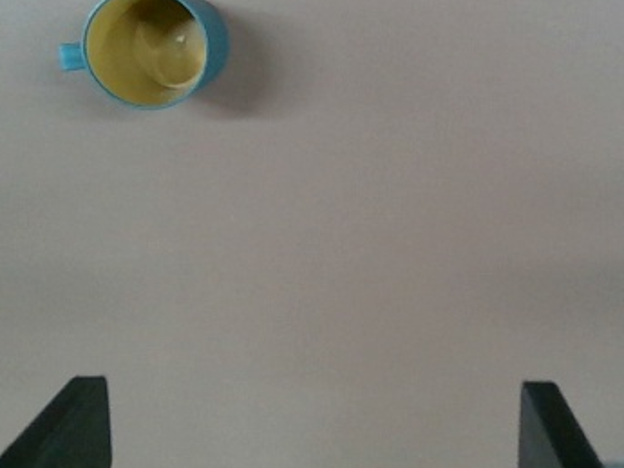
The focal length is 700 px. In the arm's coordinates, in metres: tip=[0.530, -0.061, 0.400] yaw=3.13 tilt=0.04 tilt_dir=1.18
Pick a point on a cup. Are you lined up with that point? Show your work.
Cup: pixel (151, 51)
Spot straight below the gripper: (356, 140)
Gap right in the image ≈ -0.161 m
Gap up in the image ≈ 0.074 m
Image right, in the arm's axes = (cos(yaw), sin(yaw)) = (cos(3.13), sin(3.13)) = (-1.000, 0.012)
Image up, in the arm's axes = (-sin(yaw), cos(yaw)) = (-0.012, -1.000)
Move = gap right * image right + gap up * image up = -0.161 * (-1.000, 0.012) + 0.074 * (-0.012, -1.000) = (0.160, -0.076) m
Goal = tip + move = (0.530, -0.061) + (0.160, -0.076) = (0.690, -0.137) m
Distance to move = sqrt(0.160^2 + (-0.076)^2) = 0.177 m
Lined up (within 0.02 m)? 0.177 >= 0.02, so no
